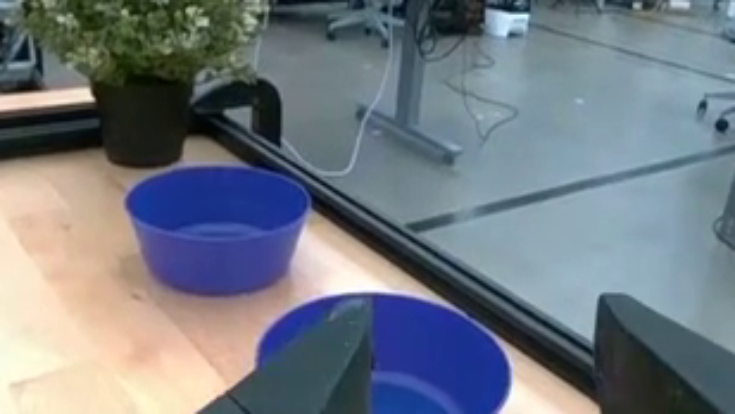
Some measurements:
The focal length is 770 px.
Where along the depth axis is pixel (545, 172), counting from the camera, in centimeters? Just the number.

319.2

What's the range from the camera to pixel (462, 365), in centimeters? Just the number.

39.4

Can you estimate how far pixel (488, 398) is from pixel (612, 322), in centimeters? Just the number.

28.8

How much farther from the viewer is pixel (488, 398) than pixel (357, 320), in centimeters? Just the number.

27.5

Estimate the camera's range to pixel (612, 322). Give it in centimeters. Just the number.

9.5

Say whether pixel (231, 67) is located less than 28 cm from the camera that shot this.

no

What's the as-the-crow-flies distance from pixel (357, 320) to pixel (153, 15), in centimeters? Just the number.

53.1

